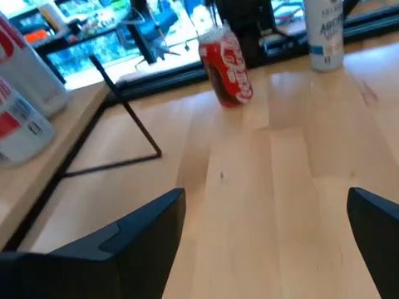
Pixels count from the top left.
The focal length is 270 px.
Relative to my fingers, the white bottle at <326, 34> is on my right.
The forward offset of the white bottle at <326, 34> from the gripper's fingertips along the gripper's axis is 36 cm.
